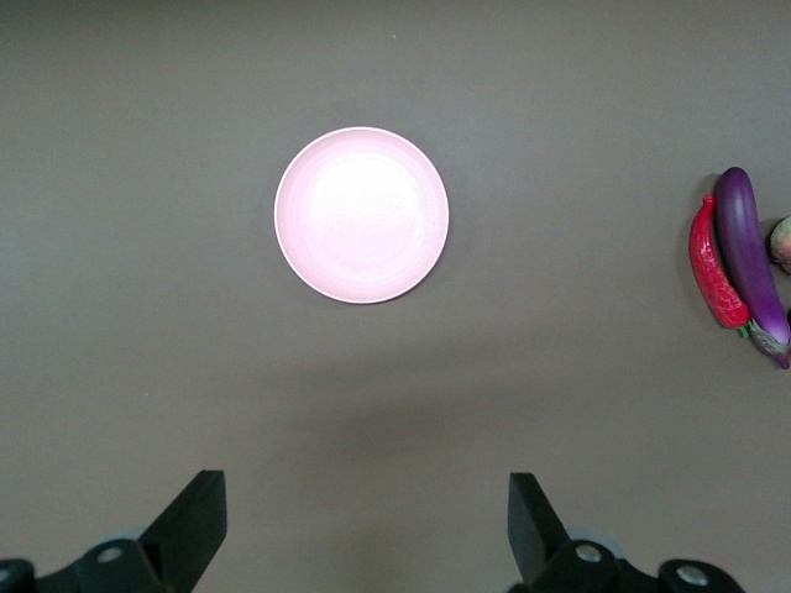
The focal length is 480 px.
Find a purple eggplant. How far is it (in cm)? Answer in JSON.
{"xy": [743, 247], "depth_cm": 54.1}
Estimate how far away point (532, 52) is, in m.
0.545
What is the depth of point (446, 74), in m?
0.547
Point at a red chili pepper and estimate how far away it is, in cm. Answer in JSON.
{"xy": [721, 295], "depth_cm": 55.7}
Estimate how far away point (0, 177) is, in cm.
55.8
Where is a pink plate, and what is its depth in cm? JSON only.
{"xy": [361, 203], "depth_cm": 55.5}
